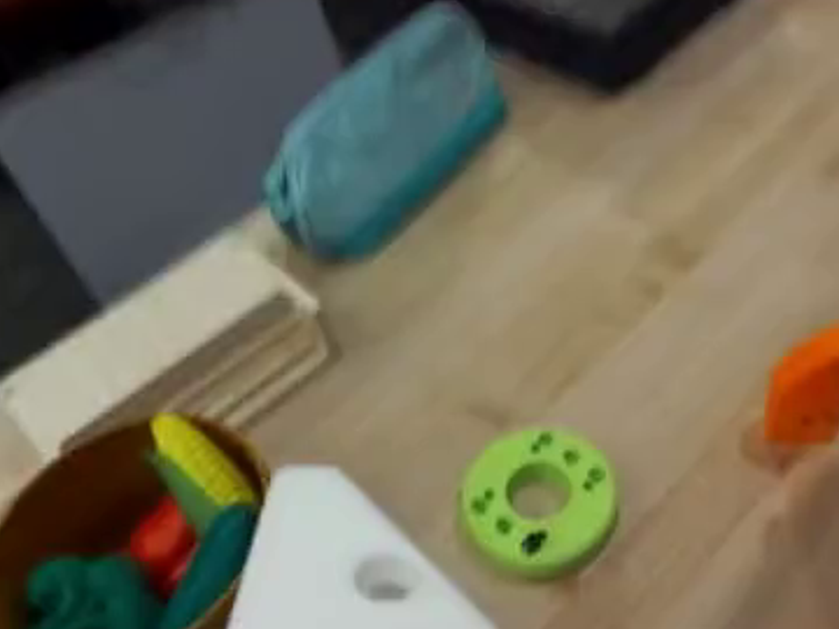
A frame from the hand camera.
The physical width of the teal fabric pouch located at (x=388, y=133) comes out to 11.3 cm.
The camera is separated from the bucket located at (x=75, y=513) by 45.2 cm.
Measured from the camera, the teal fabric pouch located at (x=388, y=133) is 63.9 cm away.
